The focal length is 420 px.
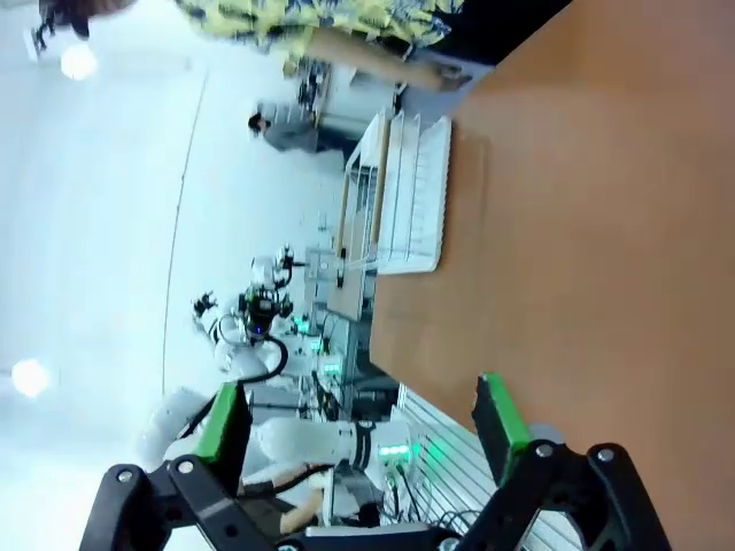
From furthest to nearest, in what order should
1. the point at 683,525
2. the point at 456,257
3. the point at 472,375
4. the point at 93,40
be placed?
the point at 93,40
the point at 456,257
the point at 472,375
the point at 683,525

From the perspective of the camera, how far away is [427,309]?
82.8cm

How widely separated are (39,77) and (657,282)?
757.2cm

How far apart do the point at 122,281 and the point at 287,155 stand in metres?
2.993

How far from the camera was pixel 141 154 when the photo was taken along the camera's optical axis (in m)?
5.154

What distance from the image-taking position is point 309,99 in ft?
16.928

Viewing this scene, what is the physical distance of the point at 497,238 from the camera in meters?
0.586

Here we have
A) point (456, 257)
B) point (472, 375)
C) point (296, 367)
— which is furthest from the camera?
point (296, 367)

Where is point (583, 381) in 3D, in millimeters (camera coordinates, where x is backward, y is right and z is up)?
(-381, 222, -101)

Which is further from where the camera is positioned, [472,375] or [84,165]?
[84,165]

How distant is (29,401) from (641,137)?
284.35 inches

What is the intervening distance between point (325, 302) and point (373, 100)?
313.8cm

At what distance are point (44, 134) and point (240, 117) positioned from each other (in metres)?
3.187

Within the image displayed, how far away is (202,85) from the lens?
532.8 cm

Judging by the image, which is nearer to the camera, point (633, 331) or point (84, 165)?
point (633, 331)

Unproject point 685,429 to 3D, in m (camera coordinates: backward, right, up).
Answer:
(-0.248, 0.253, -0.117)

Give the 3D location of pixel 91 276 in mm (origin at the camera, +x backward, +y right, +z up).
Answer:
(-5002, -3940, 103)

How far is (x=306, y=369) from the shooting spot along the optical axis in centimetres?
212.5

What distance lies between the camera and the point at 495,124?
0.614 metres

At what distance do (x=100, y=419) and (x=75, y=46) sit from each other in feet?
18.215

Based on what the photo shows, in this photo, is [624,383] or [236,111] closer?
[624,383]

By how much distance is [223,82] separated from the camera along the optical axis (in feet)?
17.708

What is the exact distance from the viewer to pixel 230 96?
17.873ft
